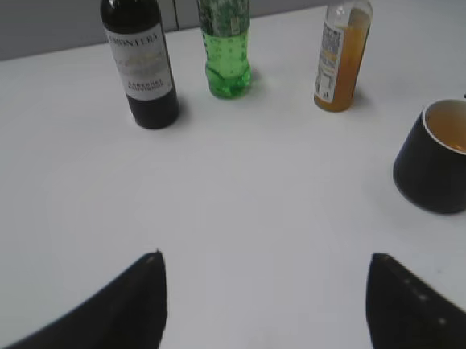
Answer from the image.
- Tell me how to nudge the arm so it's aiming right at the green bottle. Report lengths in centimetres.
= 5.0 left and 8.8 up
- What depth would a depth sensor at the camera report for the green bottle? Report lengths in centimetres. Digits only.
= 49.9
